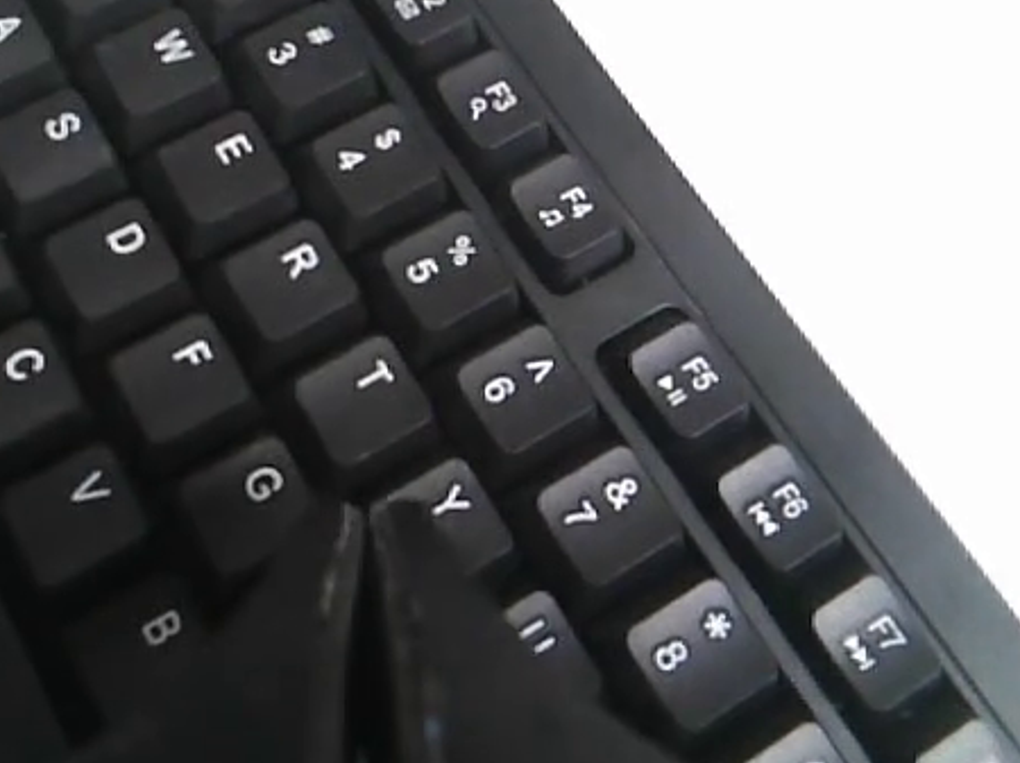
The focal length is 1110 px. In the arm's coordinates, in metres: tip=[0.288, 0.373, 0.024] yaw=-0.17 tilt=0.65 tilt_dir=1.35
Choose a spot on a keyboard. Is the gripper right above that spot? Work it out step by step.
Keyboard: at (112, 193)
Going straight down, the gripper lands at: (355, 645)
Gap right in the picture ≈ -0.033 m
Gap up in the picture ≈ 0.059 m
Picture right, in the arm's axes = (cos(yaw), sin(yaw)) = (cos(-0.17), sin(-0.17)) = (0.986, -0.169)
Picture up, in the arm's axes = (-sin(yaw), cos(yaw)) = (0.169, 0.986)
Move = gap right * picture right + gap up * picture up = -0.033 * (0.986, -0.169) + 0.059 * (0.169, 0.986) = (-0.023, 0.064) m
Target = tip + move = (0.288, 0.373) + (-0.023, 0.064) = (0.265, 0.437) m
Distance to move = sqrt((-0.023)^2 + 0.064^2) = 0.068 m
Lined up (within 0.02 m)? 0.068 >= 0.02, so no
